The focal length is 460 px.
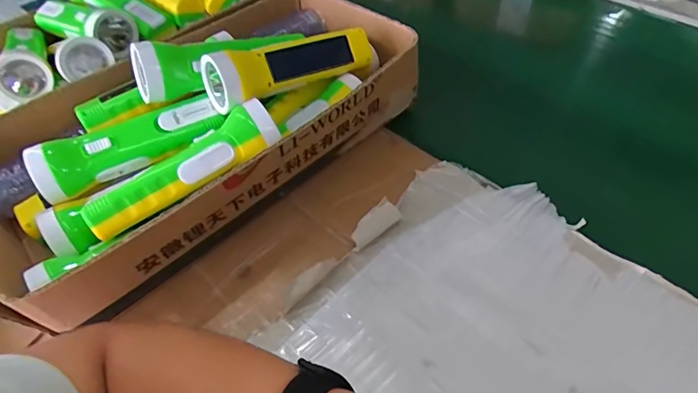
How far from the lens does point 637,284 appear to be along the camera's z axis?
35.4 centimetres

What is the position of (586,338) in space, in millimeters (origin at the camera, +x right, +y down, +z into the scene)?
(175, 104, 335)

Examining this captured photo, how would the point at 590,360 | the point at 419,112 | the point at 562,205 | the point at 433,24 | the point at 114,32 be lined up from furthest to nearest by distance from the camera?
the point at 562,205 → the point at 419,112 → the point at 433,24 → the point at 114,32 → the point at 590,360

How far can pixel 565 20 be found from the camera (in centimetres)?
71.9

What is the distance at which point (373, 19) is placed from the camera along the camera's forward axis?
18.72 inches

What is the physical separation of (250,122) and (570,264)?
287 mm

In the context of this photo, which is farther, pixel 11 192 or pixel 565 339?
pixel 11 192

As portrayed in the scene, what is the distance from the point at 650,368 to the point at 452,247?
16.0 centimetres

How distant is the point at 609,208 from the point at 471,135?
53.1cm

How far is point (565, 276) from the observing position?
36.5 centimetres

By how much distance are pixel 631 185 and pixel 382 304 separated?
1.08 m

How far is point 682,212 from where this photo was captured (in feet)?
3.44

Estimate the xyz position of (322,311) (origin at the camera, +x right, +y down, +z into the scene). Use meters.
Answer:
(-0.022, 0.093, 0.368)

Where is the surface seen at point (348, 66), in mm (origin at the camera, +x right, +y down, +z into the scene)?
(0, -129, 452)

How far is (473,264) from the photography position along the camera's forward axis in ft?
1.24

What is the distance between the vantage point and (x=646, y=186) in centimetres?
113.2

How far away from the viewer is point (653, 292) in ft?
1.14

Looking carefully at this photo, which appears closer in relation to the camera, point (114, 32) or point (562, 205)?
point (114, 32)

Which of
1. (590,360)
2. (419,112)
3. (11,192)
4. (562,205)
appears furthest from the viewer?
(562,205)

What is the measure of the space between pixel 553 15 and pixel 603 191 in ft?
2.22

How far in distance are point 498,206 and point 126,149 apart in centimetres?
33.1

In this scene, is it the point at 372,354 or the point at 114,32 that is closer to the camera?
the point at 372,354

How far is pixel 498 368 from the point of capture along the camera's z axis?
32.8cm
